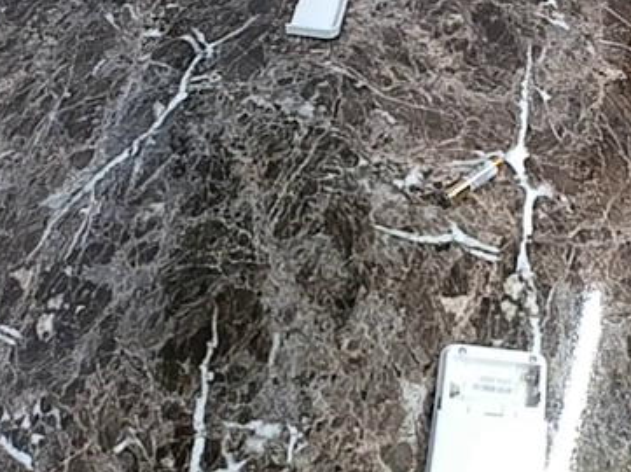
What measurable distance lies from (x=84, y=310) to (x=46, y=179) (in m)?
0.098

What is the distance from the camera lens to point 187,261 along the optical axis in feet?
1.065

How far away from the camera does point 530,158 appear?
347 millimetres

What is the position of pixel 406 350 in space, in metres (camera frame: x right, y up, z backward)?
(0.046, -0.058, -0.297)

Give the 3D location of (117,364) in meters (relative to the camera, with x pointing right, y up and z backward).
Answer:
(-0.103, -0.068, -0.299)

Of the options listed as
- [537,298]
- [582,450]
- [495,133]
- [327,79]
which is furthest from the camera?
[327,79]

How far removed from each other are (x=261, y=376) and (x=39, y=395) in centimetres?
12.2

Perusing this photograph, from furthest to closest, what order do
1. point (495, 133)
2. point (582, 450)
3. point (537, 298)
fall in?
point (495, 133), point (537, 298), point (582, 450)

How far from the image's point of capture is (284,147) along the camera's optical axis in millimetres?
357

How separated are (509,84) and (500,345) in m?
0.176

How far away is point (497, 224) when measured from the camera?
12.87 inches

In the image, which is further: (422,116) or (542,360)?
(422,116)

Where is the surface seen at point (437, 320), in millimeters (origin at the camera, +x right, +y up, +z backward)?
(63, -44, -304)

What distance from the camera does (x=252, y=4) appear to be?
0.418 m

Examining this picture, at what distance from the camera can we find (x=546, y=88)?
14.62 inches

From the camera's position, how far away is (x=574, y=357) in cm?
29.0

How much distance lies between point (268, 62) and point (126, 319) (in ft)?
0.633

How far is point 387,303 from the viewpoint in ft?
1.014

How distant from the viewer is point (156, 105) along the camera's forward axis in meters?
0.376

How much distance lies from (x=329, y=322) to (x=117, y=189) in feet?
0.496

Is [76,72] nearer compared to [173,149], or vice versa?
[173,149]

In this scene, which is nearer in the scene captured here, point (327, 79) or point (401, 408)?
point (401, 408)

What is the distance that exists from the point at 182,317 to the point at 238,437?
7.1 cm
